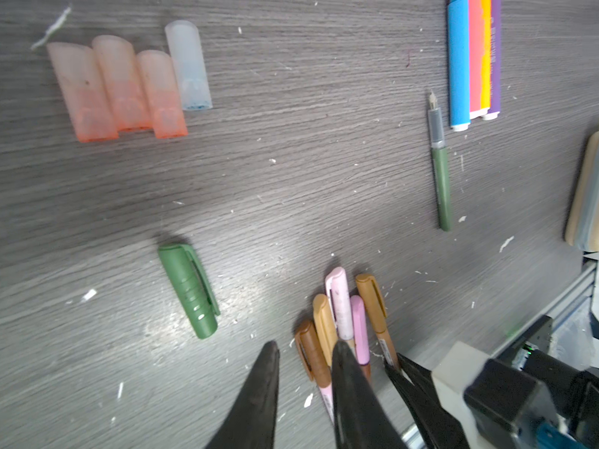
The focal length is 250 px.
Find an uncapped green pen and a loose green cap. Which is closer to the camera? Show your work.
Uncapped green pen: pixel (441, 175), depth ≈ 23.3 cm
Loose green cap: pixel (188, 289), depth ≈ 13.9 cm
Depths: 13.9 < 23.3
Answer: loose green cap
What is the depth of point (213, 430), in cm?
17.5
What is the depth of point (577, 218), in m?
0.40
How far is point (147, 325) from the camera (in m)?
0.14
